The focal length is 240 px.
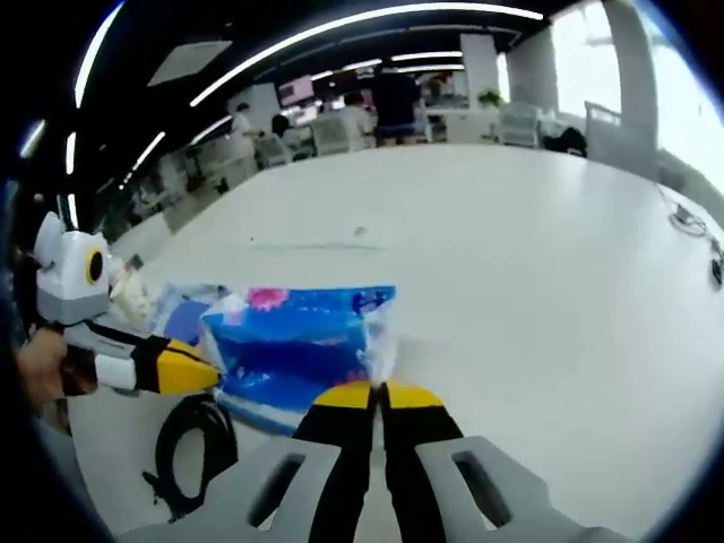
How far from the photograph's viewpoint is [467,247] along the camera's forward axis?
249mm

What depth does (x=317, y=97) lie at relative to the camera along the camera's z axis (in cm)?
257.0

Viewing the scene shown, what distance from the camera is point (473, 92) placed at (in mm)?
3416

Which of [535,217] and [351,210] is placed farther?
[351,210]

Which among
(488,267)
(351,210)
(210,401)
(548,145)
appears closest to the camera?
(210,401)

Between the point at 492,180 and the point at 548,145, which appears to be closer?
the point at 492,180

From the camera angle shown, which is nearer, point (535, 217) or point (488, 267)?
point (488, 267)

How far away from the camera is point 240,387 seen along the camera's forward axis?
0.438 feet

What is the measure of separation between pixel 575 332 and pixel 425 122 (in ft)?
8.844

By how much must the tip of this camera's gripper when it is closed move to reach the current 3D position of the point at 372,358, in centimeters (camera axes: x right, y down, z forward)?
(-1.1, -1.3, -0.9)

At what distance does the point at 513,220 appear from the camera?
277mm

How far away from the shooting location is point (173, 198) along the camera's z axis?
11.606ft

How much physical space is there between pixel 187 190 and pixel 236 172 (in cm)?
209.3

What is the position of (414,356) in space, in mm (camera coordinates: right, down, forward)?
(30, 59, 165)

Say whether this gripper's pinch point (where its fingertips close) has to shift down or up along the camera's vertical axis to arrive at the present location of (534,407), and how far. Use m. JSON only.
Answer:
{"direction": "down", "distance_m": 0.030}

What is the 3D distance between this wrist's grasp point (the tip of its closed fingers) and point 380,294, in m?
0.051

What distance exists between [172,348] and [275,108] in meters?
5.090

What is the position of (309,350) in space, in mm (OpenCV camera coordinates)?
(-35, 41, 126)

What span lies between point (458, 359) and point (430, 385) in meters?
0.028

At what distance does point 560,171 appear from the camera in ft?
1.337

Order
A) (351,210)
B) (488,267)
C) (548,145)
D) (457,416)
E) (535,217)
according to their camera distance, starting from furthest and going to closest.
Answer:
1. (548,145)
2. (351,210)
3. (535,217)
4. (488,267)
5. (457,416)

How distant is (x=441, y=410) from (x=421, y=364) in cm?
7.9

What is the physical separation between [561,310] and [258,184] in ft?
2.807

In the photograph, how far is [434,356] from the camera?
6.35 inches

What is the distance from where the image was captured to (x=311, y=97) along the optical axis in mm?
2570

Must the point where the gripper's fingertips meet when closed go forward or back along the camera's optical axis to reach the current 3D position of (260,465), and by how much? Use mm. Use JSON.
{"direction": "back", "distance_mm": 83}

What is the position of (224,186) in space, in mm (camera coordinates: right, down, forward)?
(-2685, -1621, 3524)
